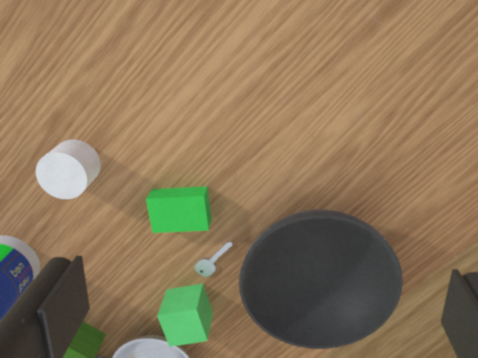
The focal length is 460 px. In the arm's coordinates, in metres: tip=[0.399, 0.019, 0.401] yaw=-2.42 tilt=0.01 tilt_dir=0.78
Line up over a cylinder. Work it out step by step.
Cylinder: at (68, 169)
Where the gripper would land: (276, 73)
Error right in the image ≈ -0.187 m
Error up in the image ≈ -0.086 m
Image right, in the arm's axes = (cos(yaw), sin(yaw)) = (cos(-2.42), sin(-2.42)) = (-0.751, -0.661)
Image up, in the arm's axes = (-sin(yaw), cos(yaw)) = (0.661, -0.751)
Move = error right × image right + error up × image up = -0.187 × (-0.751, -0.661) + (-0.086) × (0.661, -0.751) = (0.084, 0.188) m
Goal = tip + move = (0.399, 0.019) + (0.084, 0.188) = (0.483, 0.207) m
Distance to move = √(0.084² + 0.188²) = 0.206 m
Lined up already (within 0.02 m)? 0.206 ≥ 0.02, so no
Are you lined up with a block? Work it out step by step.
Block: at (179, 209)
Where the gripper would land: (276, 73)
Error right in the image ≈ -0.089 m
Error up in the image ≈ -0.130 m
Image right, in the arm's axes = (cos(yaw), sin(yaw)) = (cos(-2.42), sin(-2.42)) = (-0.751, -0.661)
Image up, in the arm's axes = (-sin(yaw), cos(yaw)) = (0.661, -0.751)
Move = error right × image right + error up × image up = -0.089 × (-0.751, -0.661) + (-0.130) × (0.661, -0.751) = (-0.019, 0.156) m
Goal = tip + move = (0.399, 0.019) + (-0.019, 0.156) = (0.380, 0.175) m
Distance to move = √((-0.019)² + 0.156²) = 0.157 m
Lined up (within 0.02 m)? 0.157 ≥ 0.02, so no
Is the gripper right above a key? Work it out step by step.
Key: at (210, 263)
Where the gripper would land: (276, 73)
Error right in the image ≈ -0.063 m
Error up in the image ≈ -0.204 m
Image right, in the arm's axes = (cos(yaw), sin(yaw)) = (cos(-2.42), sin(-2.42)) = (-0.751, -0.661)
Image up, in the arm's axes = (-sin(yaw), cos(yaw)) = (0.661, -0.751)
Move = error right × image right + error up × image up = -0.063 × (-0.751, -0.661) + (-0.204) × (0.661, -0.751) = (-0.088, 0.195) m
Goal = tip + move = (0.399, 0.019) + (-0.088, 0.195) = (0.311, 0.214) m
Distance to move = √((-0.088)² + 0.195²) = 0.214 m
Lined up (within 0.02 m)? 0.214 ≥ 0.02, so no
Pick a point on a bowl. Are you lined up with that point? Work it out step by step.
Bowl: at (320, 279)
Where the gripper would land: (276, 73)
Error right in the image ≈ 0.055 m
Error up in the image ≈ -0.219 m
Image right, in the arm's axes = (cos(yaw), sin(yaw)) = (cos(-2.42), sin(-2.42)) = (-0.751, -0.661)
Image up, in the arm's axes = (-sin(yaw), cos(yaw)) = (0.661, -0.751)
Move = error right × image right + error up × image up = 0.055 × (-0.751, -0.661) + (-0.219) × (0.661, -0.751) = (-0.186, 0.128) m
Goal = tip + move = (0.399, 0.019) + (-0.186, 0.128) = (0.213, 0.147) m
Distance to move = √((-0.186)² + 0.128²) = 0.226 m
Lined up (within 0.02 m)? 0.226 ≥ 0.02, so no
